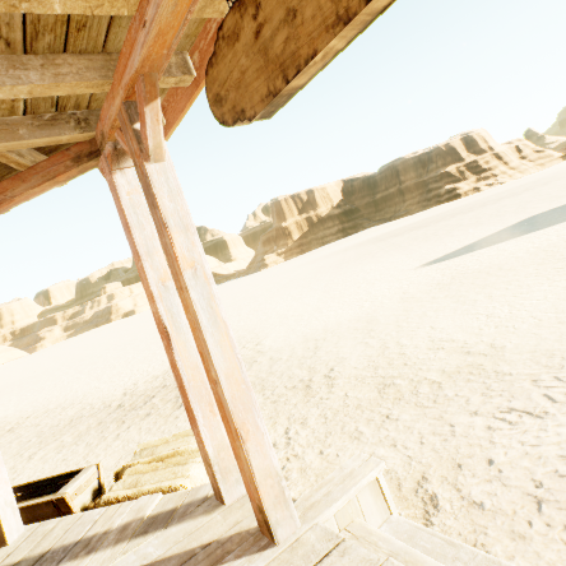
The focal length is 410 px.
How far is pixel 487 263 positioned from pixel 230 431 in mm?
9722

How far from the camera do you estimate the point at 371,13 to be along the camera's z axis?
4.14ft

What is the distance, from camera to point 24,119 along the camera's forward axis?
8.30 ft

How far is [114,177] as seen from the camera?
2796 mm

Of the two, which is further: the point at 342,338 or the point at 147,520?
the point at 342,338

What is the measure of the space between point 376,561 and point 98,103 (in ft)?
10.5

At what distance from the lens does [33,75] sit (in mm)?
1980

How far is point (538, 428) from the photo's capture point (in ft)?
11.3

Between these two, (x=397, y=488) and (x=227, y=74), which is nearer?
(x=227, y=74)

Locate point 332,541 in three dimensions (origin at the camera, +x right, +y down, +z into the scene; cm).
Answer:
(23, 130, 231)

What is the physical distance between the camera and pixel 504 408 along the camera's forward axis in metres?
3.87

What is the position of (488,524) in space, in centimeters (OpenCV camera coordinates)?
(118, 139, 271)

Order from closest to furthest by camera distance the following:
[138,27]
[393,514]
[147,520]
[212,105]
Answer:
[138,27]
[212,105]
[393,514]
[147,520]

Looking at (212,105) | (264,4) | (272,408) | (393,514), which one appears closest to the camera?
(264,4)

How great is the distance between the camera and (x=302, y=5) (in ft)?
4.54

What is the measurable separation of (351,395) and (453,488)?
222 cm

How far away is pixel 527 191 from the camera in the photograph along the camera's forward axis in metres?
33.6

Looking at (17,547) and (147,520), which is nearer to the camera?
(147,520)

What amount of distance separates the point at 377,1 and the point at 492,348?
484cm

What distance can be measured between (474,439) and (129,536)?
8.86 ft

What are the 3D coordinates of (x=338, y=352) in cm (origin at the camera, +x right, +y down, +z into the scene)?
(91, 114, 734)

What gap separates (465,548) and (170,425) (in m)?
5.10

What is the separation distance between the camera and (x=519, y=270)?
8.58 metres
